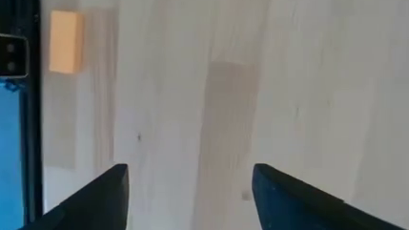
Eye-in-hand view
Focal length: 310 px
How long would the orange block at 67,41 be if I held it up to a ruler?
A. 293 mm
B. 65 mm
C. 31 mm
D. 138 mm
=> B.
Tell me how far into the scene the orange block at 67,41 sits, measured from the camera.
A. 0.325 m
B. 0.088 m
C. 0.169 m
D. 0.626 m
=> A.
